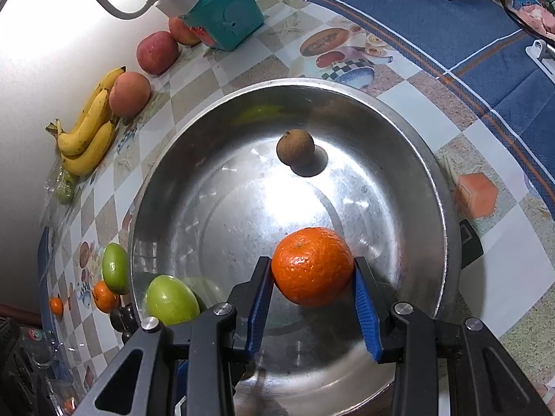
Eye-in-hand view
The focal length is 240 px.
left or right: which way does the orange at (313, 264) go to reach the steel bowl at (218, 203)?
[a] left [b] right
[a] left
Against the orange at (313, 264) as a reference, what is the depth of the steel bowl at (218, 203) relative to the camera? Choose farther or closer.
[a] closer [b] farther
[b] farther
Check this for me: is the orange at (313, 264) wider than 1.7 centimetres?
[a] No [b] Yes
[b] Yes
